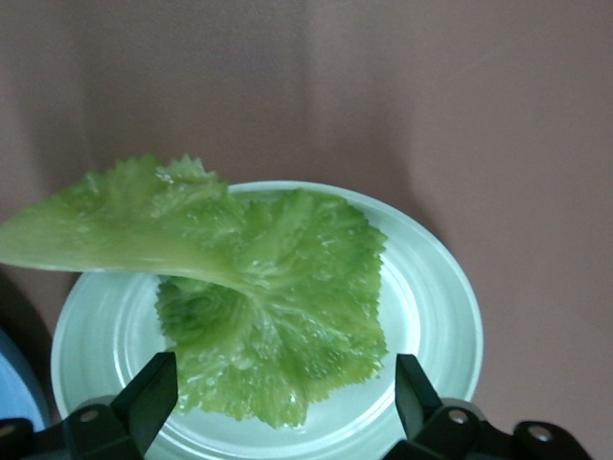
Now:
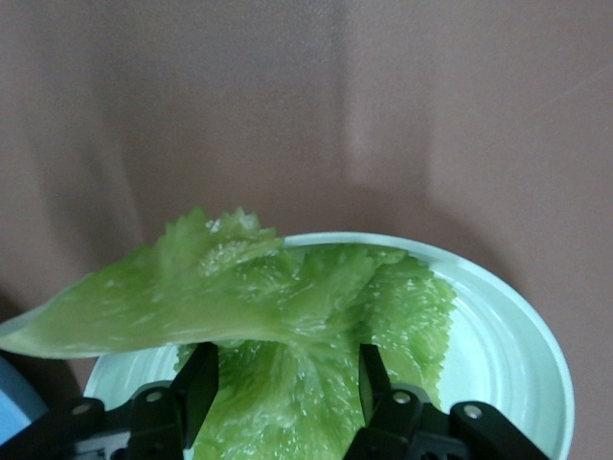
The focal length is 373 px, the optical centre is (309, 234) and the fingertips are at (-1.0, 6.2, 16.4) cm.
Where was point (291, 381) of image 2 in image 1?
[247, 328]
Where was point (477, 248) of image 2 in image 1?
[410, 203]
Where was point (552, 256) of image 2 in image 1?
[469, 208]
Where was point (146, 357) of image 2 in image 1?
[112, 303]
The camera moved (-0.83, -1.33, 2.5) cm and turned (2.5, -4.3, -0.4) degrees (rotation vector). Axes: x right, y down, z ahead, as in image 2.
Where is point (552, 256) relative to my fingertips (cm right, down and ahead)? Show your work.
In image 1: (469, 208)
Lens distortion: small
Corrected for the turn = (469, 208) rotated by (-2.5, 4.3, 0.4) degrees = (503, 225)
Parallax in x = 503 - 552 = -49 px
Pixels from centre = 503 - 309 = 194 px
Depth = (focal length × move right - pixels from centre × move ahead) / parallax = (373 × (-0.83) - 194 × 2.5) / (-49) = (-309.59 - 485) / (-49) = -794.59 / (-49) = 16.2 cm
Right of the camera ≈ 10.7 cm
Down from the camera ≈ 1.0 cm
Offset = (right, down, depth) - fingertips = (10.7, 1.0, 16.2) - (-1.0, 6.2, 16.4) = (11.7, -5.2, -0.2) cm
If I closed now, would that point be between the fingertips? no
